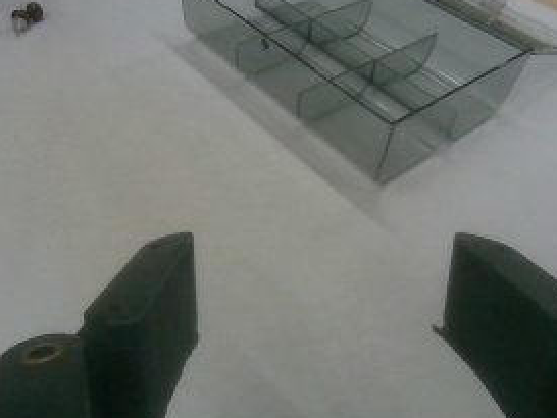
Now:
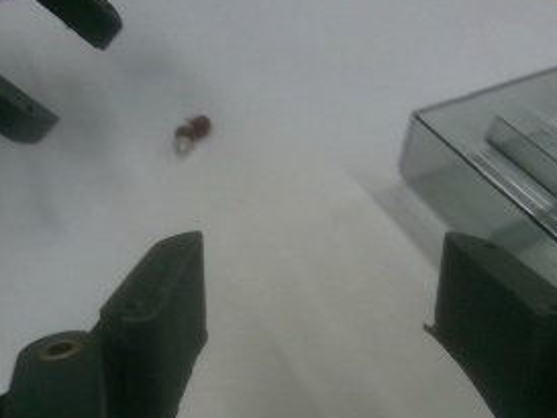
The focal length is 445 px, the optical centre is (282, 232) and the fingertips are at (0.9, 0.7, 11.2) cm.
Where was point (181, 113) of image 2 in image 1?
[15, 0]
